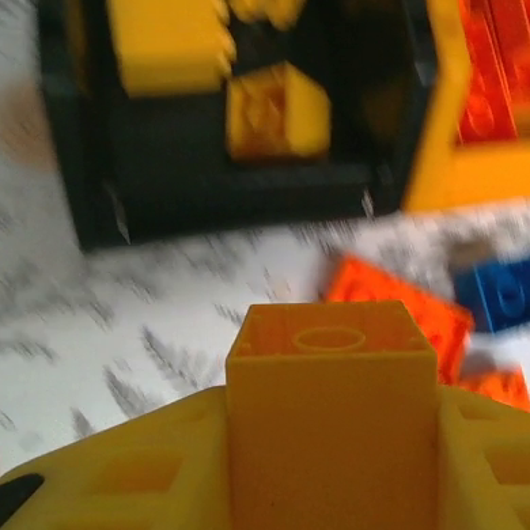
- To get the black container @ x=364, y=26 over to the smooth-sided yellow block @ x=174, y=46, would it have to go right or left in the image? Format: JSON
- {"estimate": "left"}
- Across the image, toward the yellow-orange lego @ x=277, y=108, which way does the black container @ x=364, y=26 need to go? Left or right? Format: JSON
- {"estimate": "left"}
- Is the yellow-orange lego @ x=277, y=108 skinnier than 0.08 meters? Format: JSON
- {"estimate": true}
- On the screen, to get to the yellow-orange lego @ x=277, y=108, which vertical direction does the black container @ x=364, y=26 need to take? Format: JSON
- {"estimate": "down"}
